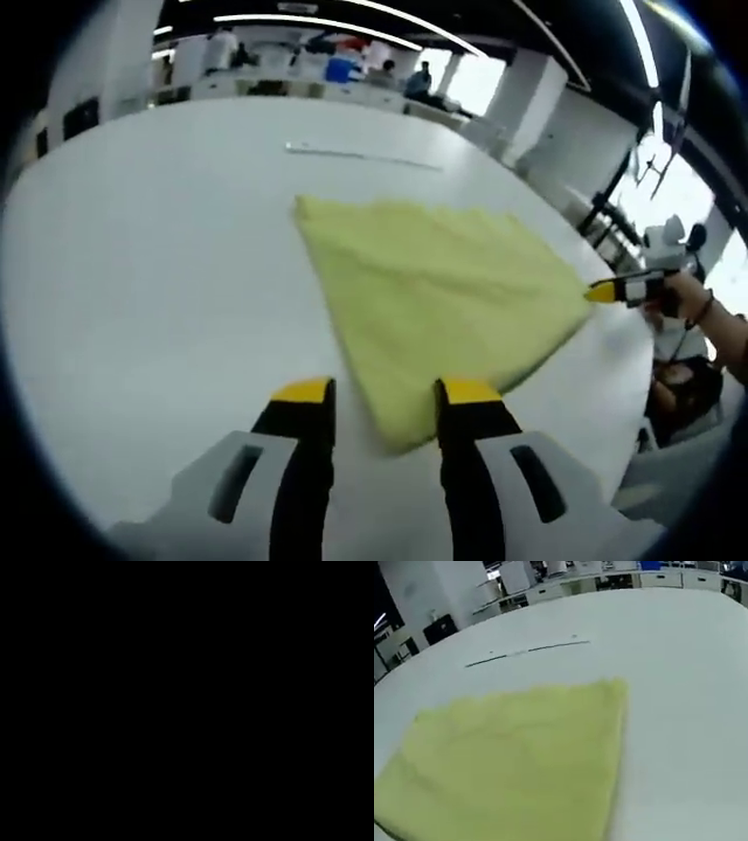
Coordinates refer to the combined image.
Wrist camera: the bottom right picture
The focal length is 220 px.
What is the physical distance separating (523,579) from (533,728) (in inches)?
93.82

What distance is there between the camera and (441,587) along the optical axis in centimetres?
217.0

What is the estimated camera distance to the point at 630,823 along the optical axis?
0.12 meters

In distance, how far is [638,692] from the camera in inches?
8.93

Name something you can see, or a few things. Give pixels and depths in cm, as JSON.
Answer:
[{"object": "cloth", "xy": [509, 770], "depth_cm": 17.7}, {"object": "table", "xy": [745, 728], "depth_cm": 15.0}]

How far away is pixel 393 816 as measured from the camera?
17.0 centimetres

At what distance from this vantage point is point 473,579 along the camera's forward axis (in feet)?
8.57

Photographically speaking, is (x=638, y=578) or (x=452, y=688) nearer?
(x=452, y=688)

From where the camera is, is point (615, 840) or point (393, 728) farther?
point (393, 728)

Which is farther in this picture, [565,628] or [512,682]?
[565,628]

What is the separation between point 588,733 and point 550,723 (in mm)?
45

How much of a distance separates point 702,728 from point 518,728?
17.9 centimetres

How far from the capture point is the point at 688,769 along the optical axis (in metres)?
0.14

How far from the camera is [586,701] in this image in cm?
23.2

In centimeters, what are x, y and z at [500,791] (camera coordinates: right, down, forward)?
(-4.9, 7.1, 16.0)

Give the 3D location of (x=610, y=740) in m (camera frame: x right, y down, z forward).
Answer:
(0.042, 0.032, 0.177)

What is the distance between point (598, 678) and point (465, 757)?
0.594ft

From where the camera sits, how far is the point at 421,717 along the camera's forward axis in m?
0.34
